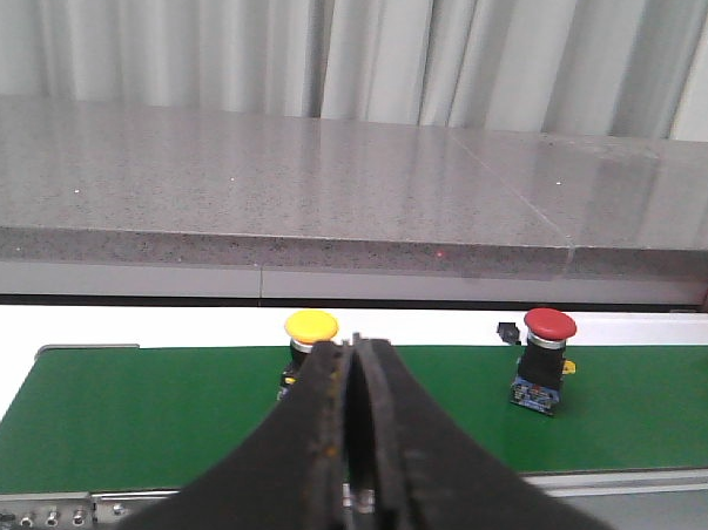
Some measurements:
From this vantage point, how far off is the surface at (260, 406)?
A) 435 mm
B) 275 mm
A
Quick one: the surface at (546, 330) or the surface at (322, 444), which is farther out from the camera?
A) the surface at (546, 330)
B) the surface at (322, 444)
A
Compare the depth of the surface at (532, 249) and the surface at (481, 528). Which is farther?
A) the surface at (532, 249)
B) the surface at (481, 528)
A
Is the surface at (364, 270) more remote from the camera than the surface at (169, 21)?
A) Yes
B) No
B
